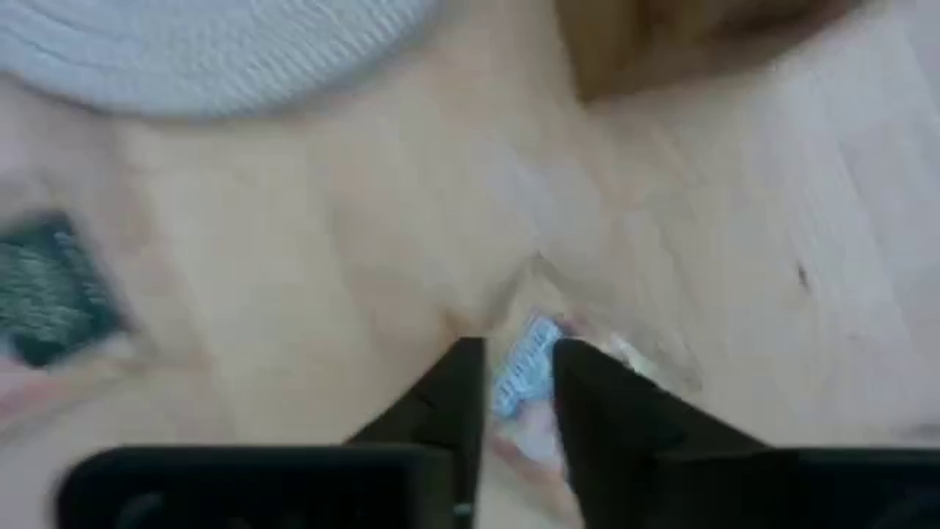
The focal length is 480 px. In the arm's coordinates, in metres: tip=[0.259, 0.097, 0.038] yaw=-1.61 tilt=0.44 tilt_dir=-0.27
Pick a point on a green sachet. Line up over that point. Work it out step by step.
Green sachet: at (53, 287)
Spot straight below the gripper: (487, 332)
Gap right in the picture ≈ -0.132 m
Gap up in the picture ≈ 0.014 m
Picture right, in the arm's axes = (cos(yaw), sin(yaw)) = (cos(-1.61), sin(-1.61)) = (-0.039, -0.999)
Picture up, in the arm's axes = (-sin(yaw), cos(yaw)) = (0.999, -0.039)
Move = gap right × picture right + gap up × picture up = -0.132 × (-0.039, -0.999) + 0.014 × (0.999, -0.039) = (0.019, 0.131) m
New position = tip + move = (0.259, 0.097) + (0.019, 0.131) = (0.278, 0.228) m
Length of the move = √(0.019² + 0.131²) = 0.132 m
Lined up before moving (within 0.02 m)? 0.132 ≥ 0.02, so no
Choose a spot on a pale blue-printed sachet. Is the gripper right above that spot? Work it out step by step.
Pale blue-printed sachet: at (525, 360)
Spot straight below the gripper: (487, 332)
Gap right in the picture ≈ 0.012 m
Gap up in the picture ≈ -0.010 m
Picture right, in the arm's axes = (cos(yaw), sin(yaw)) = (cos(-1.61), sin(-1.61)) = (-0.039, -0.999)
Picture up, in the arm's axes = (-sin(yaw), cos(yaw)) = (0.999, -0.039)
Move = gap right × picture right + gap up × picture up = 0.012 × (-0.039, -0.999) + (-0.010) × (0.999, -0.039) = (-0.010, -0.012) m
New position = tip + move = (0.259, 0.097) + (-0.010, -0.012) = (0.249, 0.085) m
Length of the move = √((-0.010)² + (-0.012)²) = 0.016 m
Lined up (within 0.02 m)? 0.016 < 0.02, so yes
